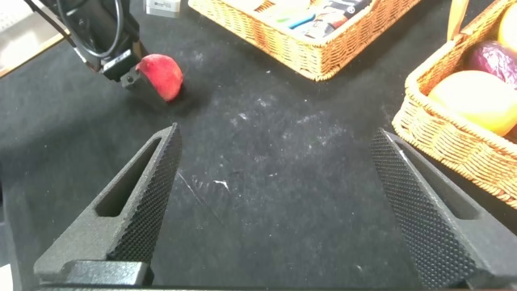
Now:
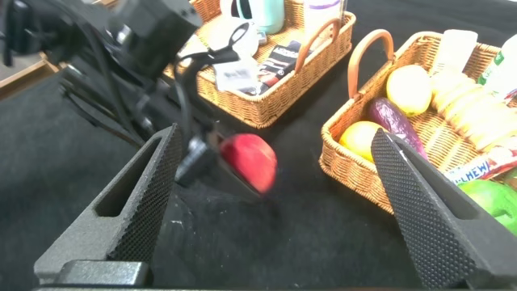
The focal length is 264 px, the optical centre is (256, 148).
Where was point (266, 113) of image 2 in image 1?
[327, 62]
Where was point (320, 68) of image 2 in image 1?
[399, 6]
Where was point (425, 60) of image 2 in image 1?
out of view
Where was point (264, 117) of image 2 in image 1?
[325, 67]
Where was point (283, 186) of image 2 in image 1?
[346, 150]
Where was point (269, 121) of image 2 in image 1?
[330, 72]
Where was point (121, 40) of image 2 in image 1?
out of view
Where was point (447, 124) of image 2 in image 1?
out of view
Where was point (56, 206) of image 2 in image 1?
[100, 156]
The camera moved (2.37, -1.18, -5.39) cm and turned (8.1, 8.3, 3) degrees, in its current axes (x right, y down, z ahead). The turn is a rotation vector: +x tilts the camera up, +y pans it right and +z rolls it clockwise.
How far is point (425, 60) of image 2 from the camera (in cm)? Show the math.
In image 1: out of view, so can't triangulate
Depth ≈ 44.9 cm
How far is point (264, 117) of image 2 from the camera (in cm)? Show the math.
In image 1: (325, 67)
Lens distortion: small
Without the rotation = (325, 67) rotated by (-8.1, -8.3, -3) degrees = (281, 106)
Disparity in x = 281 - 264 = 17 px
Pixels from centre = 281 - 256 = 25 px
Depth = (focal length · move right - pixels from centre · move ahead) / disparity = (264 · 2.37 - 25 · (-5.39)) / 17 = (625.68 - (-134.75)) / 17 = 760.43 / 17 = 44.7 cm
